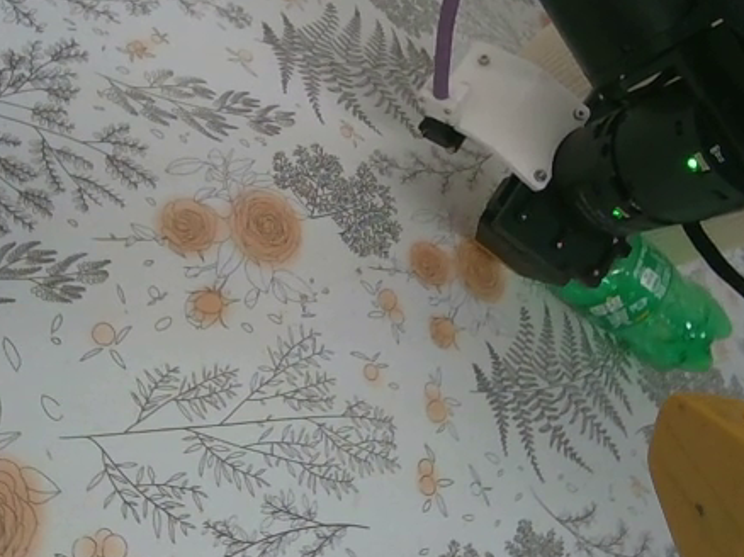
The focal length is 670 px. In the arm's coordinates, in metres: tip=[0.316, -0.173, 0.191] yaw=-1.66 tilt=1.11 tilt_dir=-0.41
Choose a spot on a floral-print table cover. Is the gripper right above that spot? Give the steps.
Floral-print table cover: pixel (107, 189)
Going straight down, the gripper lands at: (31, 535)
Offset right in the picture ≈ 0.003 m
Offset up in the picture ≈ 0.138 m
Picture right, in the arm's axes = (cos(yaw), sin(yaw)) = (cos(-1.66), sin(-1.66)) = (-0.089, -0.996)
Picture up, in the arm's axes = (-sin(yaw), cos(yaw)) = (0.996, -0.089)
Move = offset right * picture right + offset up * picture up = 0.003 * (-0.089, -0.996) + 0.138 * (0.996, -0.089) = (0.137, -0.015) m
Goal = tip + move = (0.316, -0.173) + (0.137, -0.015) = (0.453, -0.188) m
Distance to move = sqrt(0.137^2 + (-0.015)^2) = 0.138 m
Lined up (within 0.02 m)? 0.138 >= 0.02, so no
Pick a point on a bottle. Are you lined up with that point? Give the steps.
Bottle: pixel (659, 313)
Going straight down, the gripper lands at: (31, 535)
Offset right in the picture ≈ 0.334 m
Offset up in the picture ≈ 0.132 m
Picture right, in the arm's axes = (cos(yaw), sin(yaw)) = (cos(-1.66), sin(-1.66)) = (-0.089, -0.996)
Picture up, in the arm's axes = (-sin(yaw), cos(yaw)) = (0.996, -0.089)
Move = offset right * picture right + offset up * picture up = 0.334 * (-0.089, -0.996) + 0.132 * (0.996, -0.089) = (0.102, -0.344) m
Goal = tip + move = (0.316, -0.173) + (0.102, -0.344) = (0.418, -0.517) m
Distance to move = sqrt(0.102^2 + (-0.344)^2) = 0.359 m
Lined up (within 0.02 m)? 0.359 >= 0.02, so no
